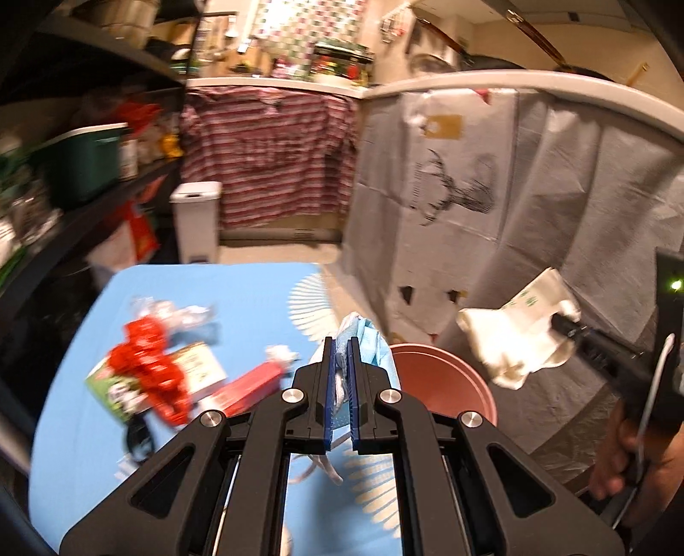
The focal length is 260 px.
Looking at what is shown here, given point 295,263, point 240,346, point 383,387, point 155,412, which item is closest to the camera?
point 383,387

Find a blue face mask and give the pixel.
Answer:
(364, 342)

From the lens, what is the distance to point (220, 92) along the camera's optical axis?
830 millimetres

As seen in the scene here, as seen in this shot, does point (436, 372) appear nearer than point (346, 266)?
Yes

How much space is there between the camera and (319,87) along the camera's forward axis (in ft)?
3.153

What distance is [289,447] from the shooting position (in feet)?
0.215

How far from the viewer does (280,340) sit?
0.381m

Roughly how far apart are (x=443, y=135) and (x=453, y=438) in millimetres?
600

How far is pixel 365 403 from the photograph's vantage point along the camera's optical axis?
78mm

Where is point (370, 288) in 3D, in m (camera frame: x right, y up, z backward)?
(0.105, -0.039, -1.005)

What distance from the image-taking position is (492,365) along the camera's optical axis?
0.190 m

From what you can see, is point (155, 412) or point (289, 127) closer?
point (155, 412)

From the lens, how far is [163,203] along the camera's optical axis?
95.9cm

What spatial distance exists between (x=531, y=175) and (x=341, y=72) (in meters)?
1.530

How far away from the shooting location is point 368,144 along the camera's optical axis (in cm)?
100.5

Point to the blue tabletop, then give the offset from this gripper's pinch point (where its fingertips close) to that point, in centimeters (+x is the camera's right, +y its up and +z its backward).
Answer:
(248, 294), offset (-17.1, 0.5, -32.7)

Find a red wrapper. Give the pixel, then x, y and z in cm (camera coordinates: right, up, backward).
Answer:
[149, 364], at (-20.9, -9.3, -21.8)

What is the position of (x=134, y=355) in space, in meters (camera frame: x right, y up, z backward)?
(-0.231, -0.086, -0.216)

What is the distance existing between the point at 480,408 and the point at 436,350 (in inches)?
5.56

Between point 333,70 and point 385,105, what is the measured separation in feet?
2.636
